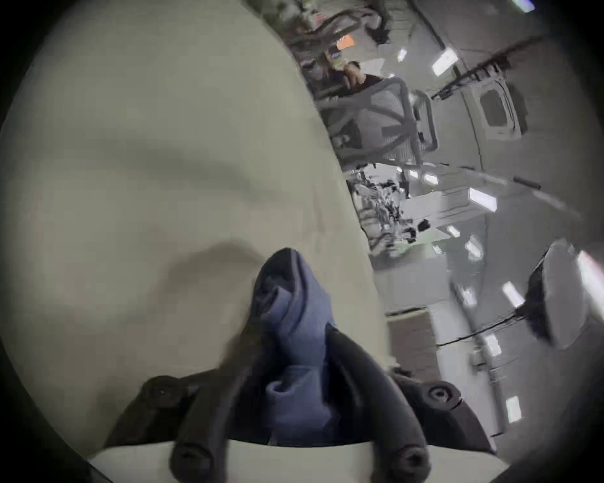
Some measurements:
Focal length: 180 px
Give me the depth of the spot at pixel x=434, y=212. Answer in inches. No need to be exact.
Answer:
196 in.
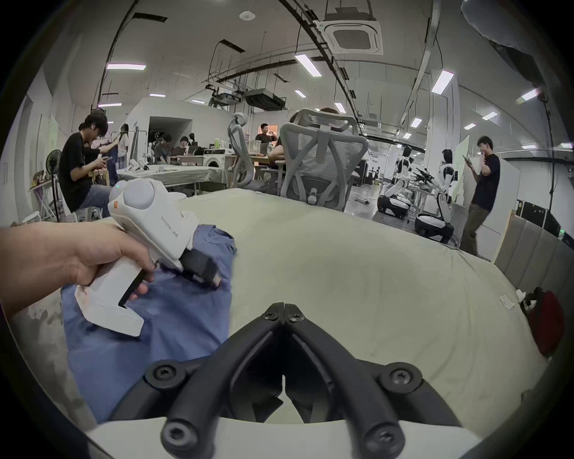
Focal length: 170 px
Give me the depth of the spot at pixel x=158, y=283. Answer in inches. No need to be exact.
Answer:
10 in.
